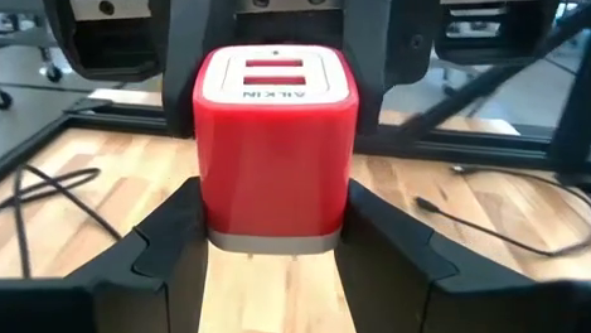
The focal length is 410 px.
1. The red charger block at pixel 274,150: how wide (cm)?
3.0 cm
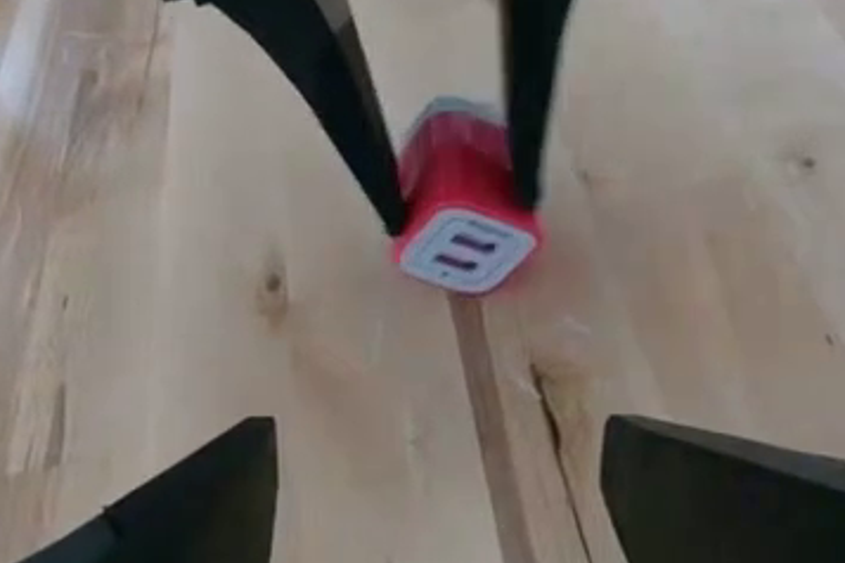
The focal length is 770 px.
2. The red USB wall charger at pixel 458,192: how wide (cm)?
2.9 cm
